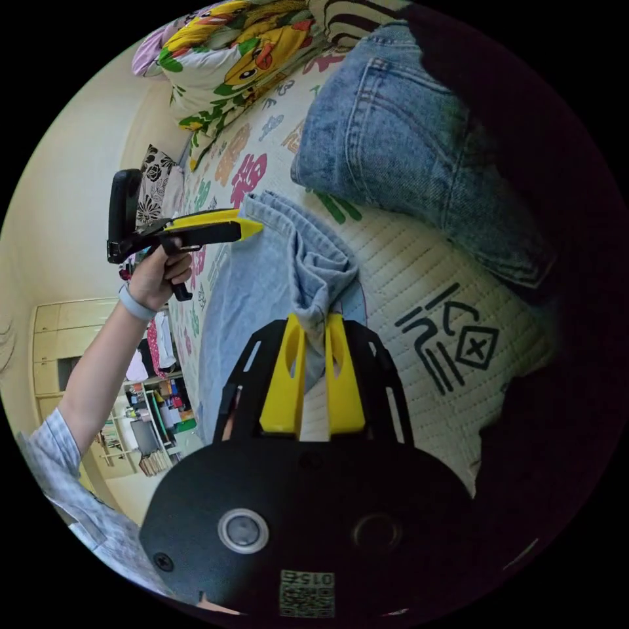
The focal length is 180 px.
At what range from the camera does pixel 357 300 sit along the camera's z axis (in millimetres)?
214

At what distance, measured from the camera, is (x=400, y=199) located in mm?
125

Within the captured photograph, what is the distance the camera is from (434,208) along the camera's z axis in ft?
0.337
